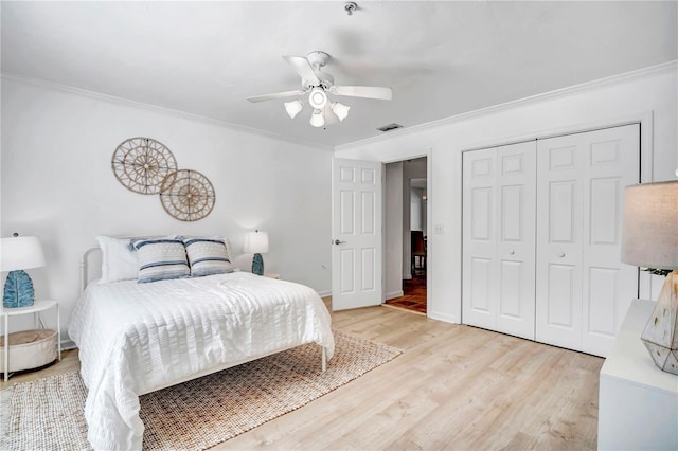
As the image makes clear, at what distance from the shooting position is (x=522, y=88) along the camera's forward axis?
304 cm

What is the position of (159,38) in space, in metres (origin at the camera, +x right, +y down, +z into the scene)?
(-1.22, -1.27, 2.24)

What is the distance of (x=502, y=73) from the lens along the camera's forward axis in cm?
275

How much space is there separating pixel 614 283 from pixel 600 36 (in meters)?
1.99

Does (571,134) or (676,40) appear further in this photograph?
(571,134)

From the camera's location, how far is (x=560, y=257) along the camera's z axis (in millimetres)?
3146

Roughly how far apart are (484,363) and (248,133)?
3785mm

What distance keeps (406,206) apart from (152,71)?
4484 millimetres

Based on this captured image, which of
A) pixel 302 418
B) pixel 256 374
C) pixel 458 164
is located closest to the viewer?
pixel 302 418

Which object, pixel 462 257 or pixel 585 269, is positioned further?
pixel 462 257

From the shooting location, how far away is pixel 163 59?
253cm

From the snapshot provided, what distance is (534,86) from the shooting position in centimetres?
298

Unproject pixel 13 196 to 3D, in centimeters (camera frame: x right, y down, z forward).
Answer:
(-282, -25, 285)

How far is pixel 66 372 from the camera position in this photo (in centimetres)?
261

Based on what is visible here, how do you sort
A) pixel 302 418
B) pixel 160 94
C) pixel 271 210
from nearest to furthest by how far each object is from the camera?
pixel 302 418 < pixel 160 94 < pixel 271 210

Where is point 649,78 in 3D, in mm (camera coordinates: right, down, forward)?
(2526, -1192, 2672)

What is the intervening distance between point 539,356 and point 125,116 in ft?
15.3

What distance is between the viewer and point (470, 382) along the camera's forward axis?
2475 mm

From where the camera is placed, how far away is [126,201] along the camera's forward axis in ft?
11.3

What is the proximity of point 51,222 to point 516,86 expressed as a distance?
4.44 metres

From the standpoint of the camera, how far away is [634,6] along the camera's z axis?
189cm

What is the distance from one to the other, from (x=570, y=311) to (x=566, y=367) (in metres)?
0.60
